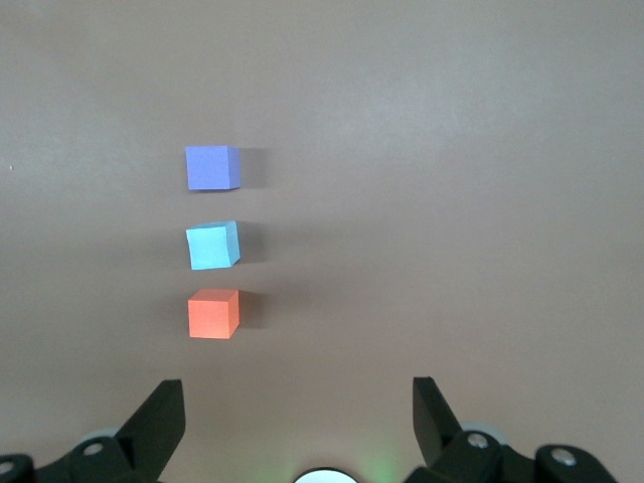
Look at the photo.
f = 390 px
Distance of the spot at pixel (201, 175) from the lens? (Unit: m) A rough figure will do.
0.55 m
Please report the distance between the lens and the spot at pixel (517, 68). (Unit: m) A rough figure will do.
0.56 m
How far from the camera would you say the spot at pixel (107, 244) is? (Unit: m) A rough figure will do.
0.64 m
